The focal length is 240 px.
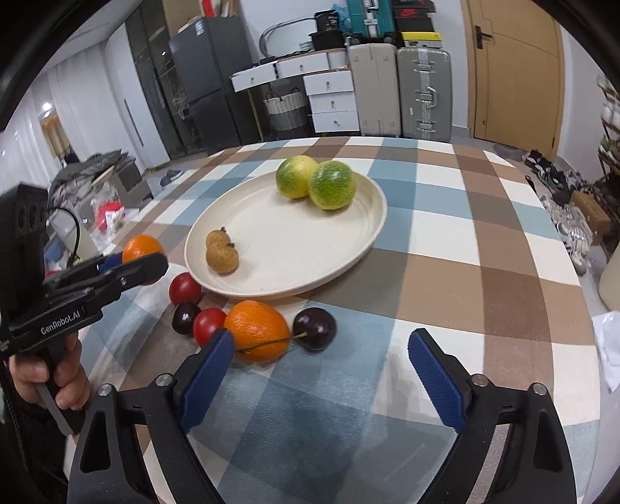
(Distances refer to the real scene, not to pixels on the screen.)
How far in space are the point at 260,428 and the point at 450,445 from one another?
0.424 feet

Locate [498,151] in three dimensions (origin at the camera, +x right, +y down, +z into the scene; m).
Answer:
(1.601, -1.052, 1.516)

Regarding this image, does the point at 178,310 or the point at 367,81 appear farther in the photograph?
the point at 367,81

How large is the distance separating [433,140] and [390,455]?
1.992 m

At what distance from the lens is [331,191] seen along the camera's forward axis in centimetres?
24.7

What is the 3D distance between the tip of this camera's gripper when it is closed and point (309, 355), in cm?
5.0

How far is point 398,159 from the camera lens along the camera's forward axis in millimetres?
364

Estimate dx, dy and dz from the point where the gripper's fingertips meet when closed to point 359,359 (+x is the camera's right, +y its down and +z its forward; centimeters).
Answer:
(2.6, 2.9, 3.1)

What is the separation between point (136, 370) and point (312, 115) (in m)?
2.143

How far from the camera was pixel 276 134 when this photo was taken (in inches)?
80.84

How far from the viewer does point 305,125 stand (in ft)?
6.439

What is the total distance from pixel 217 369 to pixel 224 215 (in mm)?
251

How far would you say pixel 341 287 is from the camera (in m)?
0.207

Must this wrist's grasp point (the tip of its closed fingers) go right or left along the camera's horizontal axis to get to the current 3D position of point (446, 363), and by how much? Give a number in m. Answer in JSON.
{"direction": "right", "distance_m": 0.050}

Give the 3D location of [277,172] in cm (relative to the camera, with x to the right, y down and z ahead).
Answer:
(-5.6, -12.2, 28.3)

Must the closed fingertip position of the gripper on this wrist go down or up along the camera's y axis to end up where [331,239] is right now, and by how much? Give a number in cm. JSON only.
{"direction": "up", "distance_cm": 6.7}

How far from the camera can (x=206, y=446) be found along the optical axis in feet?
0.407

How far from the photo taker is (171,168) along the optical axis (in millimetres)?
2687

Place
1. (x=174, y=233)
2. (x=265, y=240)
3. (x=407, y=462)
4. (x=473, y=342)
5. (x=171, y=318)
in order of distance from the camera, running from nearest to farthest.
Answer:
(x=407, y=462), (x=473, y=342), (x=171, y=318), (x=265, y=240), (x=174, y=233)

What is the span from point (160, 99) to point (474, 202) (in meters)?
3.565

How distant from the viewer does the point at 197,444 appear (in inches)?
4.90

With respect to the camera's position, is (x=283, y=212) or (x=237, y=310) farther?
(x=283, y=212)

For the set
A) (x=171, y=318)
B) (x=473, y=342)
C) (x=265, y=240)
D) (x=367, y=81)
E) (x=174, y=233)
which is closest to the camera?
(x=473, y=342)

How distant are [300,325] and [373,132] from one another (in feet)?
6.519

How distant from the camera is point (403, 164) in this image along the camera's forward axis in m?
0.350

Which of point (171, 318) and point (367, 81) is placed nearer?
point (171, 318)

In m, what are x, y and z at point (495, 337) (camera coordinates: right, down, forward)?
(0.138, 0.055, 0.146)
